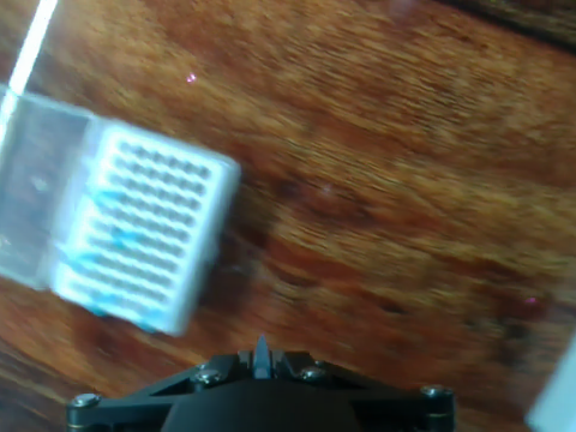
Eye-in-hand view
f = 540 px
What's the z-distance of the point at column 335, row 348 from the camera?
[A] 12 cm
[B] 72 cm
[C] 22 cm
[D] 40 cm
[D]
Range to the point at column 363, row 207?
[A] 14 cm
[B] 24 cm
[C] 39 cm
[C]
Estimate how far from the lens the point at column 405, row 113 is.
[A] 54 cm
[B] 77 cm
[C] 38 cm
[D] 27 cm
[C]
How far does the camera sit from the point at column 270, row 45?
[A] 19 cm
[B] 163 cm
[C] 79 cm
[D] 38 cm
[D]
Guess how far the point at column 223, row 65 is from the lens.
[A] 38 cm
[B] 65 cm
[A]
